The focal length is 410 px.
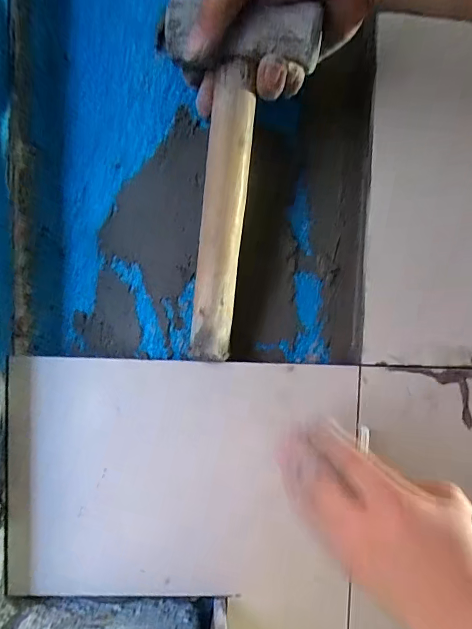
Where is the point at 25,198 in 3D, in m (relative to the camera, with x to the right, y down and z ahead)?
(-0.169, -0.090, 0.343)

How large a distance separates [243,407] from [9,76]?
31.2cm

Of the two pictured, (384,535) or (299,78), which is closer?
(384,535)

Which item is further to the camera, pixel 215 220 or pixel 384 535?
pixel 215 220

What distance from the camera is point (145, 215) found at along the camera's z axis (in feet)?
1.170

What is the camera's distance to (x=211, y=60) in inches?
11.97

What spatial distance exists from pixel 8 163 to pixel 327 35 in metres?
0.252

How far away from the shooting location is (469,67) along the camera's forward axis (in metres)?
0.310

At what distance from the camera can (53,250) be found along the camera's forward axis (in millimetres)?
348

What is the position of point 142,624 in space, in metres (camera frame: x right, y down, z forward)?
(-0.073, 0.240, 0.289)

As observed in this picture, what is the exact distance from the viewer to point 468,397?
0.337 meters

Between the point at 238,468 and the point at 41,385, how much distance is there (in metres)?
0.170

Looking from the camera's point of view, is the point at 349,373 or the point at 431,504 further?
the point at 349,373

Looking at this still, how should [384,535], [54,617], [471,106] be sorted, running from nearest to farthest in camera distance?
1. [384,535]
2. [54,617]
3. [471,106]

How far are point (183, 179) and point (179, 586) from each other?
33.6 cm

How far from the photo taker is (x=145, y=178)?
1.178 ft

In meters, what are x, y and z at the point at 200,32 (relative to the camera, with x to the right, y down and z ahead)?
(-0.023, -0.179, 0.294)

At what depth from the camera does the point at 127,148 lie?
14.13 inches

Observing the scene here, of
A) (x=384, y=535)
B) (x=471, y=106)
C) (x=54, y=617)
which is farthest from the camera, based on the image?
(x=471, y=106)

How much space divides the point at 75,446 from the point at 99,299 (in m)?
0.121

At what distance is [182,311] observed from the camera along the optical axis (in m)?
0.351

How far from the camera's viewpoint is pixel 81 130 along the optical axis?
36.1 centimetres

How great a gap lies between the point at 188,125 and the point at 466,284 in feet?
1.071
